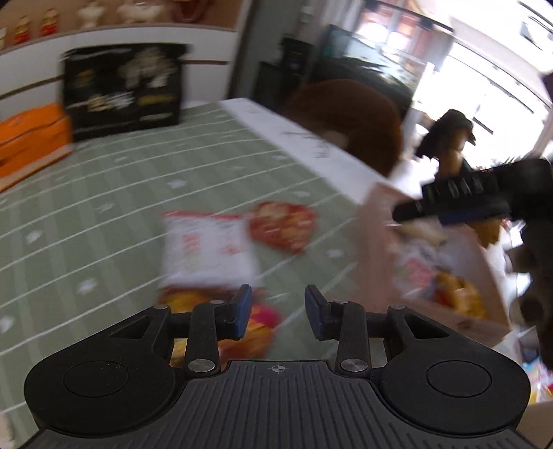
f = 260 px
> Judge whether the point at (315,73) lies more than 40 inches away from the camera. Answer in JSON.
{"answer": true}
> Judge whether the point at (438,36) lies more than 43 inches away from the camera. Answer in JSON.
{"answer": true}
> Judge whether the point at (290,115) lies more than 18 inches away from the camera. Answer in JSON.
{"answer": true}
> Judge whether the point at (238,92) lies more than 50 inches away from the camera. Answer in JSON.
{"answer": true}
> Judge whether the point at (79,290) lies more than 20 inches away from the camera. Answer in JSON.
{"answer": false}
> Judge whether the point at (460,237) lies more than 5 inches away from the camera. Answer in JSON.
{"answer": true}
